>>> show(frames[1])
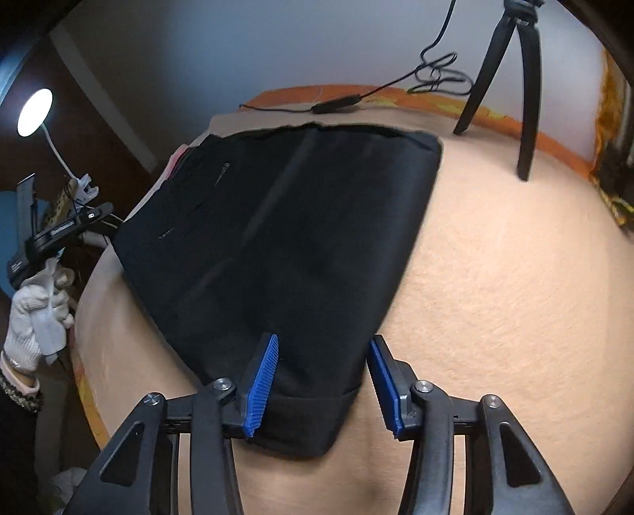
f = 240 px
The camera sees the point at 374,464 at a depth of 11 centimeters.
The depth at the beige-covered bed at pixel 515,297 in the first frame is 12 centimeters.
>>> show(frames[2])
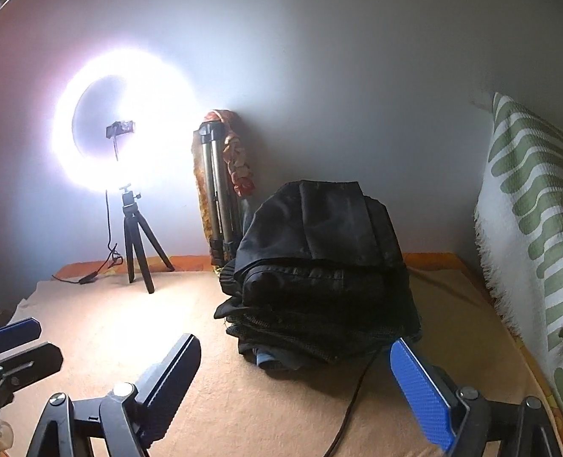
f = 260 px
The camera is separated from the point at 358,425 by 23 centimeters.
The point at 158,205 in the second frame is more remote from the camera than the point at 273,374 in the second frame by 26 centimeters.
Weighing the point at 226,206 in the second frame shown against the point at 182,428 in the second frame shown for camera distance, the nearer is the point at 182,428 in the second frame shown.
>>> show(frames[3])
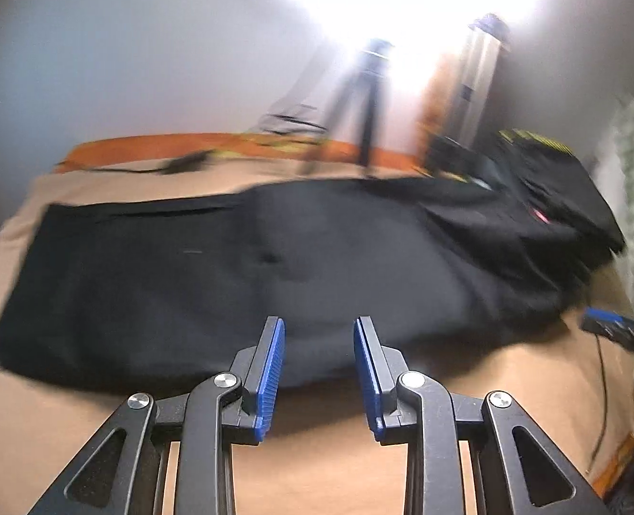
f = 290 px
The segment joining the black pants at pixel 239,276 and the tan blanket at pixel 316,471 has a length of 17 centimeters.
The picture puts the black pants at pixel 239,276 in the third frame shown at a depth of 24 centimeters.
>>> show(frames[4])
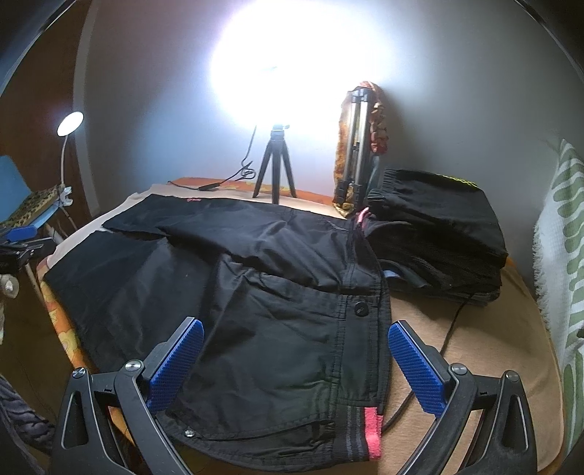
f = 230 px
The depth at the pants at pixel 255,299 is 28 centimeters.
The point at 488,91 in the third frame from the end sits 39 centimeters from the camera.
